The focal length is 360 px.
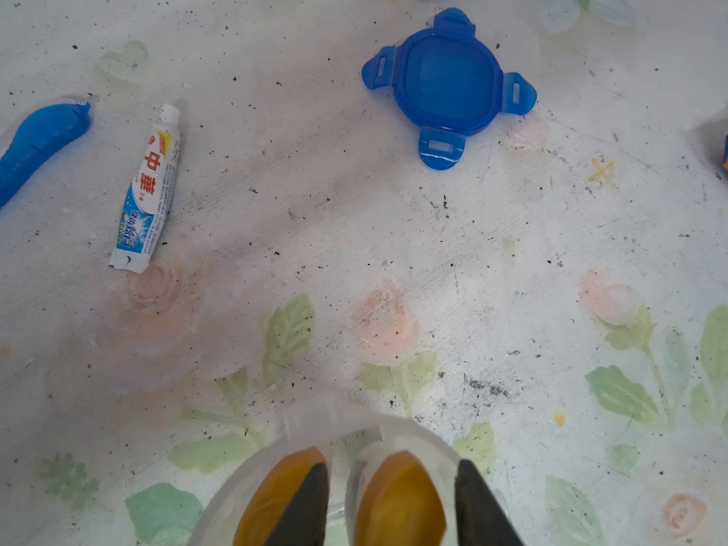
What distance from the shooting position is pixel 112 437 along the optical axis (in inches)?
8.86

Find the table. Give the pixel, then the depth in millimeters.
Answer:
(393,259), 248 millimeters

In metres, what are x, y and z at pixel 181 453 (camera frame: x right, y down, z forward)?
(-0.108, 0.101, 0.223)

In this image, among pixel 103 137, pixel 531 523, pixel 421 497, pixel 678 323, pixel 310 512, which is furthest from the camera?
pixel 103 137

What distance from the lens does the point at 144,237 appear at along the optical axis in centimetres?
24.3

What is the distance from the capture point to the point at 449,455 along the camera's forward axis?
8.51 inches

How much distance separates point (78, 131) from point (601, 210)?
0.372 meters

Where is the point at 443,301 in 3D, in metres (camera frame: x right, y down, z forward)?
(0.055, 0.018, 0.242)

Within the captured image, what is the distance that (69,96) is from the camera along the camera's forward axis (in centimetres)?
27.4

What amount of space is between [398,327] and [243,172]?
0.148 m

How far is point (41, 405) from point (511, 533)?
274 mm

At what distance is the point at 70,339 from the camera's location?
23.8cm

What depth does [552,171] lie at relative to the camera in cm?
26.3

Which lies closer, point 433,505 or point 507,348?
point 433,505

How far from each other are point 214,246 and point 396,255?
0.122m

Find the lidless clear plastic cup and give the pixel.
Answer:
[316,414]

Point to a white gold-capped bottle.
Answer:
(400, 525)

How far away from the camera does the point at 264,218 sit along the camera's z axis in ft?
0.836

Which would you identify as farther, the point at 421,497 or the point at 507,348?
the point at 507,348

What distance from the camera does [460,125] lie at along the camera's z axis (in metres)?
0.258
